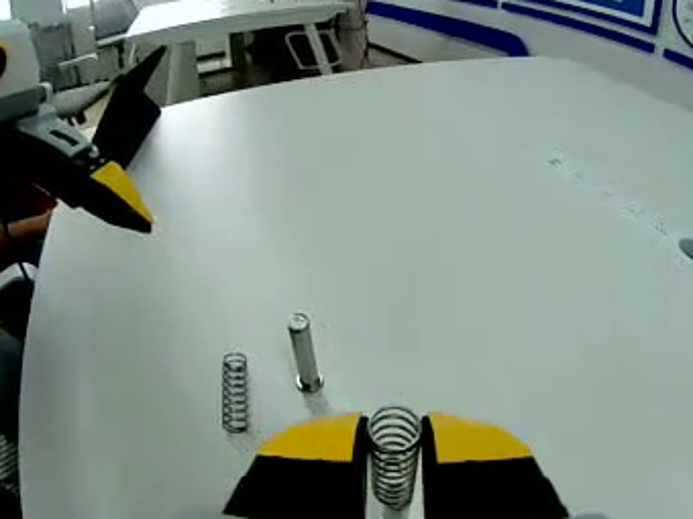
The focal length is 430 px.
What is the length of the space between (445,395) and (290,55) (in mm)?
2438

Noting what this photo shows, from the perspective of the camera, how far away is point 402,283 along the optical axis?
1.076 feet

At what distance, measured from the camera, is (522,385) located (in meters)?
0.25

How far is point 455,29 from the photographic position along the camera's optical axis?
117.65 inches

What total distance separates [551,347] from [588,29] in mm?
2442

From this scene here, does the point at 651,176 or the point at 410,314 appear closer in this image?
the point at 410,314

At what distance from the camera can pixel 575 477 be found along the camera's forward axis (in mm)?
194

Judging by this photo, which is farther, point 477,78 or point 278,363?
point 477,78

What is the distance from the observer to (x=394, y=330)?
11.49 inches

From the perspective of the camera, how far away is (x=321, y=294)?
1.060 ft

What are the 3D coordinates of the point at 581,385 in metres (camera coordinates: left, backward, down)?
(-0.150, -0.242, 0.087)

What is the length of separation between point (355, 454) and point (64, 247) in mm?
415

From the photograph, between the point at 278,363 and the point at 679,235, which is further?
the point at 679,235

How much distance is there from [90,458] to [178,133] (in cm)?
49.2

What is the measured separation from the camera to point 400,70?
0.81 m

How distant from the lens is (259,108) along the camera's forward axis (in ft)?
2.12

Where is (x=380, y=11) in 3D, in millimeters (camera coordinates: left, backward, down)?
(-294, -3882, -2547)

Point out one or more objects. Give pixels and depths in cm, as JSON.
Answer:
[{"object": "held spring", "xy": [394, 471], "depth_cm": 12.2}]
